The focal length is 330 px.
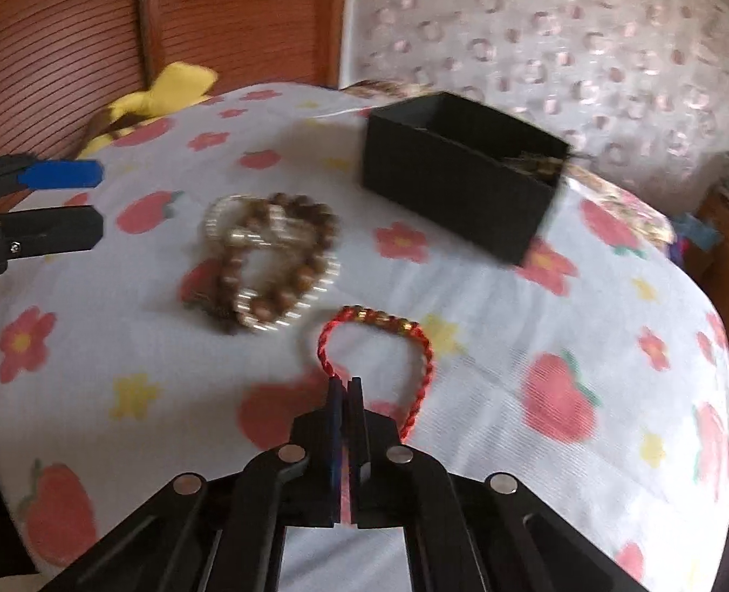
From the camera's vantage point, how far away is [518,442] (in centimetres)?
12.2

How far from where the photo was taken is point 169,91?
1.602ft

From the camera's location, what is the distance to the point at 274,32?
0.81 meters

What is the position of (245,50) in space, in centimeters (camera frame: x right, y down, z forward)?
(-35.2, -76.8, 77.5)

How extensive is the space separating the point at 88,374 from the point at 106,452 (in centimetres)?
4.2

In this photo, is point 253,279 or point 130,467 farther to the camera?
point 253,279

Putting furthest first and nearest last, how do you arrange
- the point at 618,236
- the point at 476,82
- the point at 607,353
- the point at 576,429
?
the point at 476,82 → the point at 618,236 → the point at 607,353 → the point at 576,429

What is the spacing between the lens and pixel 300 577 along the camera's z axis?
8.2 cm

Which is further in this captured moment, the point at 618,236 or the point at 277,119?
the point at 277,119

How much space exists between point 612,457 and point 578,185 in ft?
3.63

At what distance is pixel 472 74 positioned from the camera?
1582mm

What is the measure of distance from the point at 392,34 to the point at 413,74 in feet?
1.02

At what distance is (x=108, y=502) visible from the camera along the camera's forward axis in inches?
3.24

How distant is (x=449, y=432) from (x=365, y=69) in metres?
2.39

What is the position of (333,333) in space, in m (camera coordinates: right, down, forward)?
(-0.014, 0.017, 0.148)

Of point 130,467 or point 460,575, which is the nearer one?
point 460,575

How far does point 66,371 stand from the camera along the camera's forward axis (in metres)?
0.11

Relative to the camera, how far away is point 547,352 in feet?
0.50

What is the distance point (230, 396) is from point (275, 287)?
5.4 cm

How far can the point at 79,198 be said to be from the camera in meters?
0.20

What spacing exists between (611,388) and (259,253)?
21.1cm

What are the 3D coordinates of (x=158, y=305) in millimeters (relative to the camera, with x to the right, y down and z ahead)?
(-104, 4, 146)

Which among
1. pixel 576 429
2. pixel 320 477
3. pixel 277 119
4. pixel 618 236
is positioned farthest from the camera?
pixel 277 119
